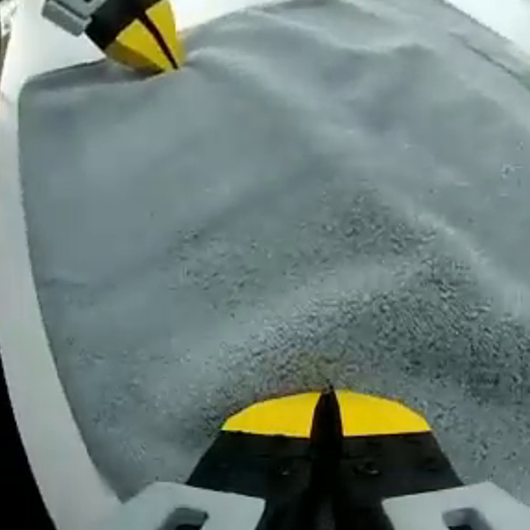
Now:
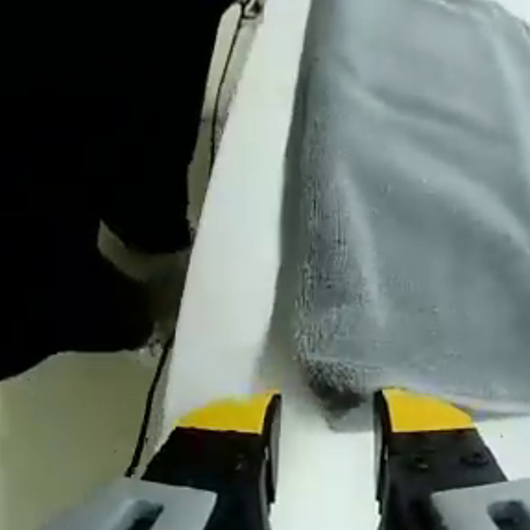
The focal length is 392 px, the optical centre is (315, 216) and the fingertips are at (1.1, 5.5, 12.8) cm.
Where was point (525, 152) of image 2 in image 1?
[343, 157]
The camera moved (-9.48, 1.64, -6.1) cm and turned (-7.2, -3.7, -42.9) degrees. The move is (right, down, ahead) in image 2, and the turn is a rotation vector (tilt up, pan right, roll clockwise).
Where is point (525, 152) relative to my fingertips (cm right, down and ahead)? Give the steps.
Match in image 1: (343, 157)
Lens distortion: too large to triangulate
Depth ≈ 23.6 cm
Right of the camera ≈ 14.2 cm
Down from the camera ≈ -4.4 cm
From the fingertips = (right, down, depth) − fingertips = (14.2, -4.4, 23.6) − (1.1, 5.5, 12.8) = (13.1, -9.9, 10.8) cm
If I closed now, would that point be between the fingertips? no
